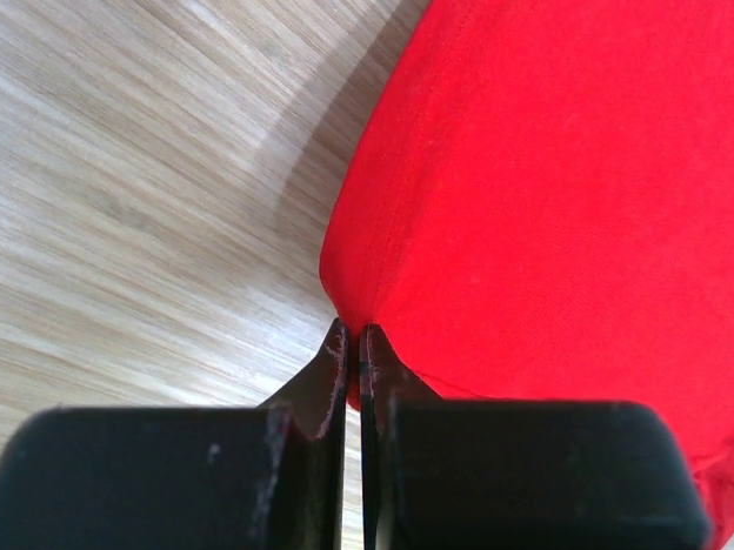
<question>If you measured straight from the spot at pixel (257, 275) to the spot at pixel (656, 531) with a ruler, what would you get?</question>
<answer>Roughly 15.2 centimeters</answer>
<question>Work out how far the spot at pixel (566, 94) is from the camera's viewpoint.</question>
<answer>Roughly 17.1 centimeters</answer>
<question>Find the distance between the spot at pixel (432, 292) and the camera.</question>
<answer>Roughly 18.9 centimeters</answer>
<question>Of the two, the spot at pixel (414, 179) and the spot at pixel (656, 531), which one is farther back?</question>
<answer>The spot at pixel (414, 179)</answer>
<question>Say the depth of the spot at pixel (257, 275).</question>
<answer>Roughly 16.8 centimeters</answer>
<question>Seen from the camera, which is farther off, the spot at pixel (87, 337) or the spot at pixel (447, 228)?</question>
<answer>The spot at pixel (447, 228)</answer>
